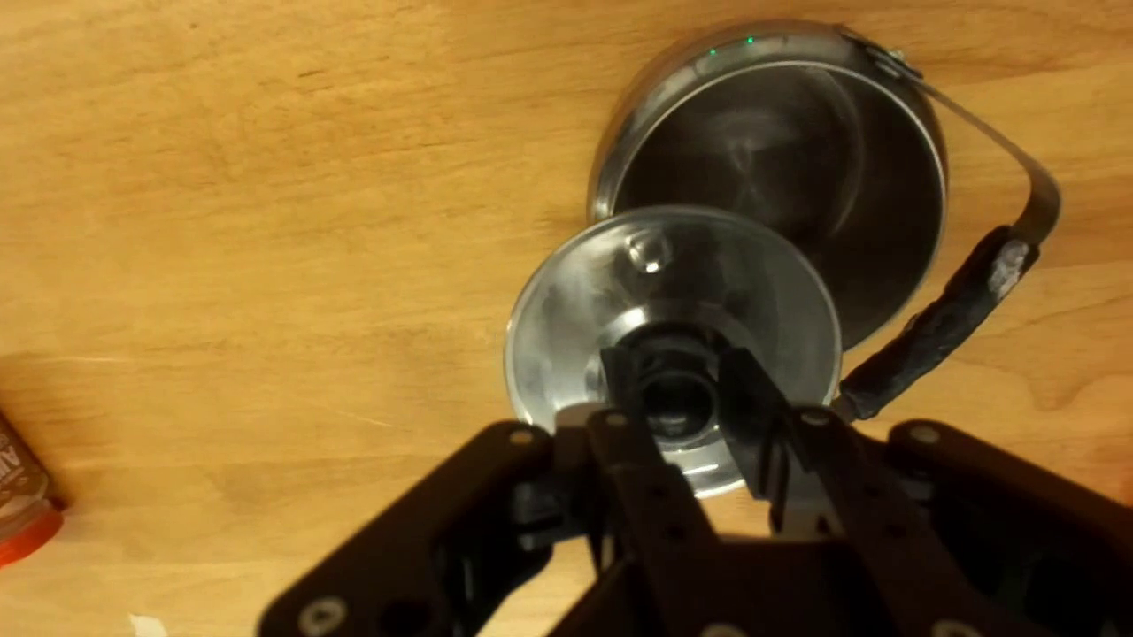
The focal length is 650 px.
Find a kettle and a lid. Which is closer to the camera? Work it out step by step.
Kettle: at (779, 151), depth ≈ 23.9 cm
Lid: at (566, 309), depth ≈ 18.0 cm
Depths: 18.0 < 23.9
Closer to the camera: lid
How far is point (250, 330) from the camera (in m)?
0.318
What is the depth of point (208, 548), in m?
0.398
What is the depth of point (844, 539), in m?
0.091
